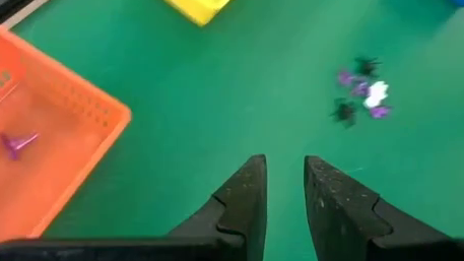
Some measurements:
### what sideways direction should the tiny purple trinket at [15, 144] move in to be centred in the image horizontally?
Right.

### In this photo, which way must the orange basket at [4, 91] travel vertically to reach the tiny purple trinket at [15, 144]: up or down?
Down.

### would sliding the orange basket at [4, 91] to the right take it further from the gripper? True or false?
False.

